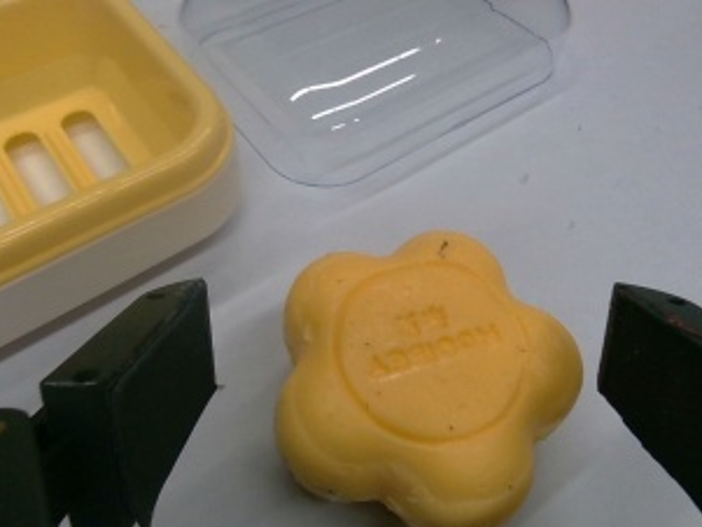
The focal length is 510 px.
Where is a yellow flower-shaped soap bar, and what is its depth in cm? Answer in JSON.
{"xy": [434, 381], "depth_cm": 9.3}
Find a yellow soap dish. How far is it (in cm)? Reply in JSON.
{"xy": [50, 131], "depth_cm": 15.6}
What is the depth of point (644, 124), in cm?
18.7
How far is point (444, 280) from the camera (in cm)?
10.4
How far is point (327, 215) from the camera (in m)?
0.156
